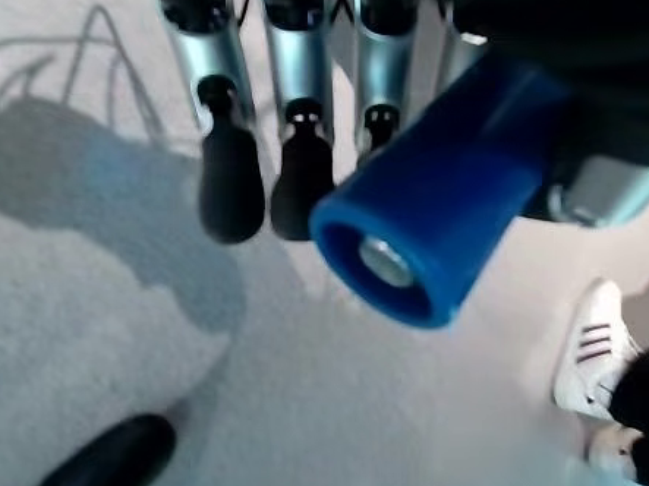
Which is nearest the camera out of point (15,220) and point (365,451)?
The closer one is point (15,220).

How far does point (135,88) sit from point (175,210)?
Around 0.107 m.

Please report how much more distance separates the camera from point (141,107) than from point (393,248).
Close to 0.360 m.

